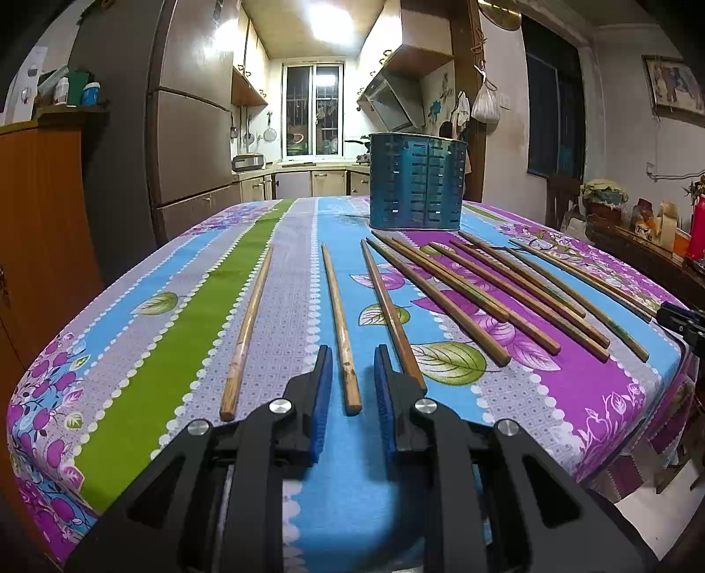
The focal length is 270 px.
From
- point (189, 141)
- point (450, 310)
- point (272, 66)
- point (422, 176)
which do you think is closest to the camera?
point (450, 310)

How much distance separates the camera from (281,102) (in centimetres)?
269.3

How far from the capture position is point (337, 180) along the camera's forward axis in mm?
2795

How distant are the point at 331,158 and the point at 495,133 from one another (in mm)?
2411

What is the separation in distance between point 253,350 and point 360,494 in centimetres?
9.6

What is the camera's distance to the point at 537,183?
1358mm

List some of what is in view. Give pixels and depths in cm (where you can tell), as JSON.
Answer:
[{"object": "blue slotted utensil holder", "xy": [417, 182], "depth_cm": 34.8}, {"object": "fridge", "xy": [194, 132], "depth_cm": 66.4}, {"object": "brown cabinet", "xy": [40, 229]}, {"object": "table", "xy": [146, 353], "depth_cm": 12.8}]

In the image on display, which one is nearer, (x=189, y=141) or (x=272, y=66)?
(x=189, y=141)

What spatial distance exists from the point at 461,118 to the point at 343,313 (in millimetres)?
1566

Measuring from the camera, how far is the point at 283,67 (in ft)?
8.097

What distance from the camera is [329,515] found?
0.210 ft

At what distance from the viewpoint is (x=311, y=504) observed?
6.7 cm

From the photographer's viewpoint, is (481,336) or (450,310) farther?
(450,310)

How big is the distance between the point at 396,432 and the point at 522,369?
9.4cm

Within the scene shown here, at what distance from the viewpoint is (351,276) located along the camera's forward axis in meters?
0.230

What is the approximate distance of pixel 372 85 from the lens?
1.988m

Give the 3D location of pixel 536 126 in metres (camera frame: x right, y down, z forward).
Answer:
(1.205, -1.087, 1.224)

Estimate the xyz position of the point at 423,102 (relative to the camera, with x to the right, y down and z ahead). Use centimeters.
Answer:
(58.8, -159.4, 181.3)
